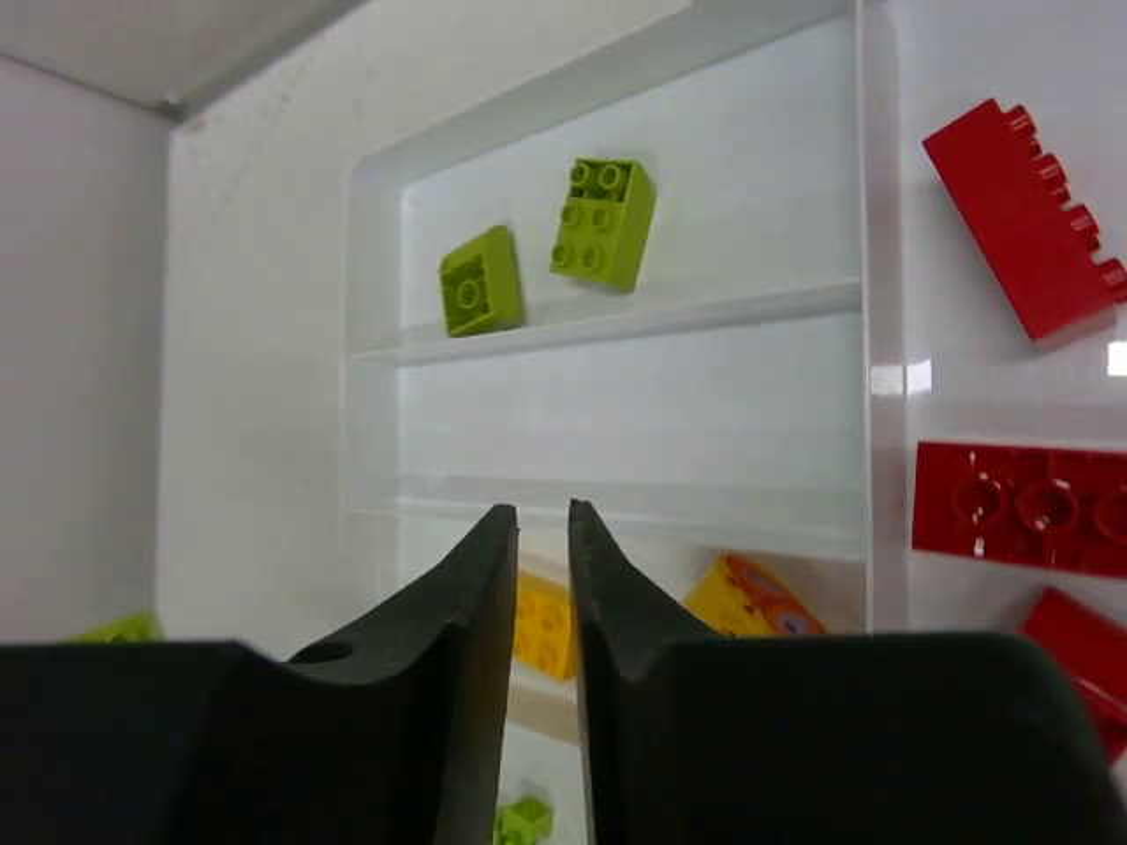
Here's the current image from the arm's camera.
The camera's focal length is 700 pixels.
Planning a pinch grasp on the short green brick at <608, 210>: how wide is it (meters)? Answer: 0.038
Estimate the distance from the camera to the short green brick at <608, 210>. Give it in meters. Answer: 0.269
